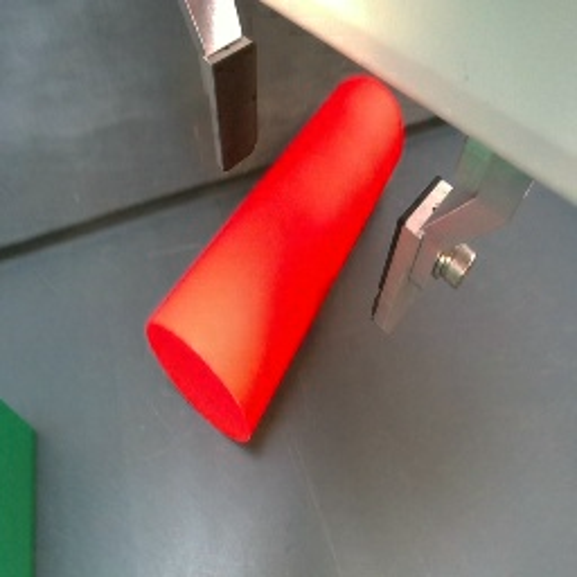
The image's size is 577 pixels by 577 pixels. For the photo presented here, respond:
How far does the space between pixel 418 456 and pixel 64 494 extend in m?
0.142

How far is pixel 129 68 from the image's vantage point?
0.194m

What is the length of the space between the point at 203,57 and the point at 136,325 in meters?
0.099

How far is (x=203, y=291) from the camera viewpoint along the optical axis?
0.406ft

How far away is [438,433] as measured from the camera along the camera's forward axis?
0.492ft

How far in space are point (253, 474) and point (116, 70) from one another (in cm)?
17.4

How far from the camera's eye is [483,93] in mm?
60

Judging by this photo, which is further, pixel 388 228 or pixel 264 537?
pixel 388 228

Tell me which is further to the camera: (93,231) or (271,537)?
(93,231)

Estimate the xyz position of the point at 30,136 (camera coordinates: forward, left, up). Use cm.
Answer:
(18.5, 13.3, 6.1)

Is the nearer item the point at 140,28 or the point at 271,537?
the point at 271,537

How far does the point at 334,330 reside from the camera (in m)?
0.174

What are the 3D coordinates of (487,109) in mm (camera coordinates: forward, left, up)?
(61, -36, 24)

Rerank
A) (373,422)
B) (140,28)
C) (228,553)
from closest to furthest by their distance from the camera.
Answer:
(228,553)
(373,422)
(140,28)

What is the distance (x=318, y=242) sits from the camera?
0.478ft

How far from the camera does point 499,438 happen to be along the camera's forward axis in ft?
0.489

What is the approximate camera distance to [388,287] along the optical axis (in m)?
0.128

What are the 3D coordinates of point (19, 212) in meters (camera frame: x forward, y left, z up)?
(0.188, 0.141, 0.031)

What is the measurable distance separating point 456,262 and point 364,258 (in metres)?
0.090

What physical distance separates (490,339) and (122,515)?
6.86 inches

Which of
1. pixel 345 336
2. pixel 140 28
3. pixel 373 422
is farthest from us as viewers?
pixel 140 28

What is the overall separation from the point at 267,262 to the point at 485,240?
144 millimetres

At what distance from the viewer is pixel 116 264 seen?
0.631ft
